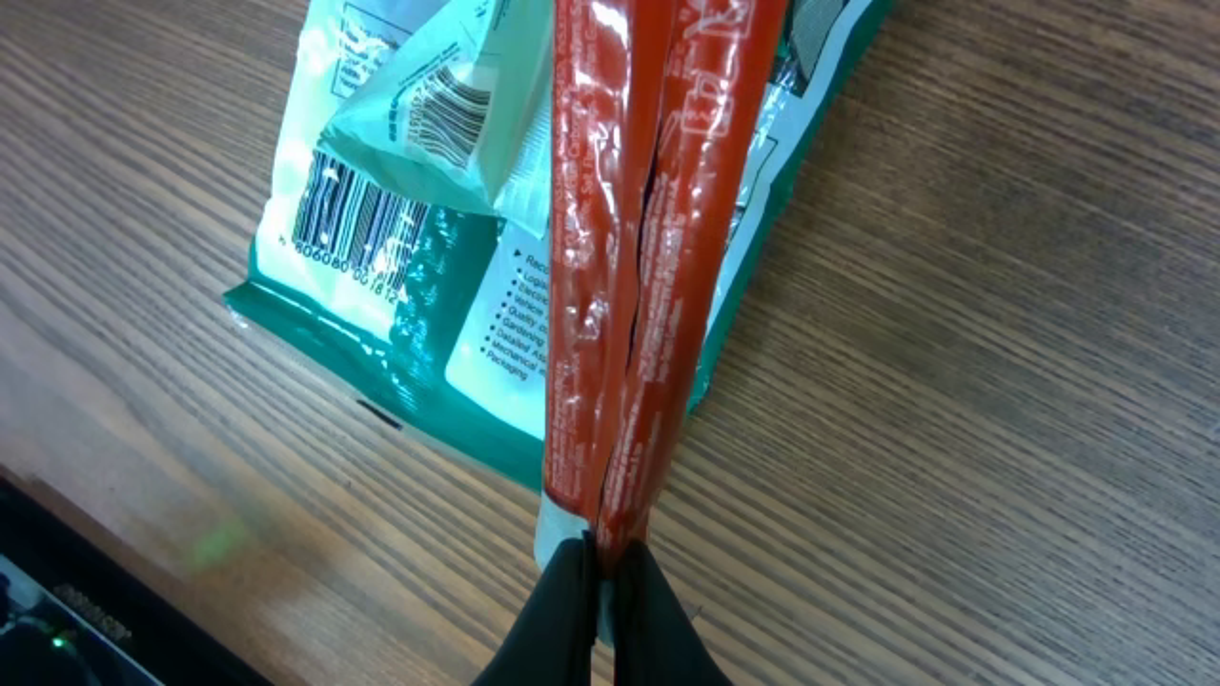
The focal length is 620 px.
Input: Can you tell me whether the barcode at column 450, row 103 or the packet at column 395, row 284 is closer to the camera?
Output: The nearer one is the barcode.
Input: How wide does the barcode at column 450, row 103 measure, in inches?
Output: Approximately 0.6 inches.
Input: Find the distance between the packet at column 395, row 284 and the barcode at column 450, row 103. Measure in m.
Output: Straight line: 0.072 meters.
